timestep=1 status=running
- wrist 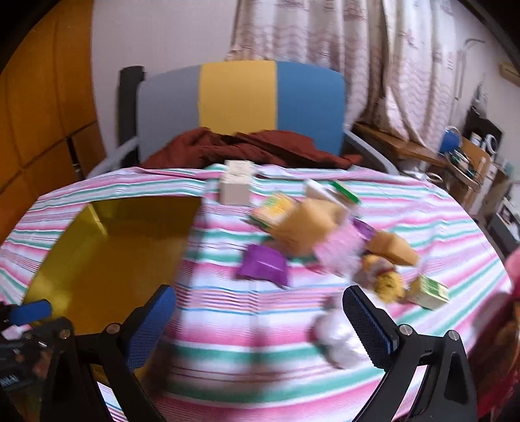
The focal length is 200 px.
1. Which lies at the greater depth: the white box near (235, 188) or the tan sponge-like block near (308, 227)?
the white box
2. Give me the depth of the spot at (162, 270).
approximately 258 millimeters
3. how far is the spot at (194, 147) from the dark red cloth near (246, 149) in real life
approximately 170 millimeters
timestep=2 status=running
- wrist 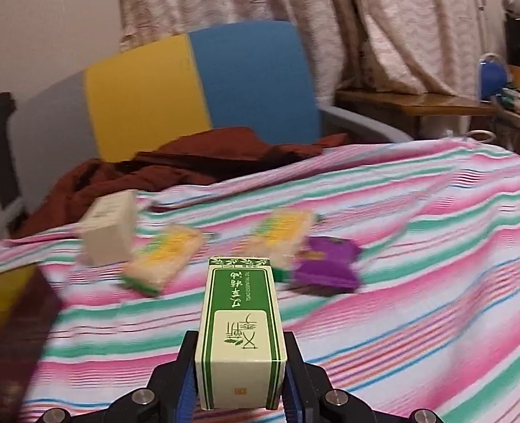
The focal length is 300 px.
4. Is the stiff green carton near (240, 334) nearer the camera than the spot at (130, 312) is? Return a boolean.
true
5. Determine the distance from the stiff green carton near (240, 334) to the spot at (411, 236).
approximately 238 millimeters
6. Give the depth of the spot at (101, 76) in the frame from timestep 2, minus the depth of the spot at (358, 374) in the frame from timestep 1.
691 millimeters
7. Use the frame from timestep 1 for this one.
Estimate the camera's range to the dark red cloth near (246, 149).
approximately 575 millimeters
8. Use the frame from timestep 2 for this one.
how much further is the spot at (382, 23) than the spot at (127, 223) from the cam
approximately 646 millimeters
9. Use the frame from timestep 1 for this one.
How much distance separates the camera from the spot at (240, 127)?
approximately 893 millimeters
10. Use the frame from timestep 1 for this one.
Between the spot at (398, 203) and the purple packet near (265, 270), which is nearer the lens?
the purple packet near (265, 270)
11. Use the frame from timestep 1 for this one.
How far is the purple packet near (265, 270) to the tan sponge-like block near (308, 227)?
approximately 75 millimeters
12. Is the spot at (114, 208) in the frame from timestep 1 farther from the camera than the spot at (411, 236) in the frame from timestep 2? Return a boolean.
true
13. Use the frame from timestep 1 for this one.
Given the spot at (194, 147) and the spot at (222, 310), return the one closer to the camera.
the spot at (222, 310)
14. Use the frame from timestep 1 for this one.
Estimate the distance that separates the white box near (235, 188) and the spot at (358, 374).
approximately 335 millimeters
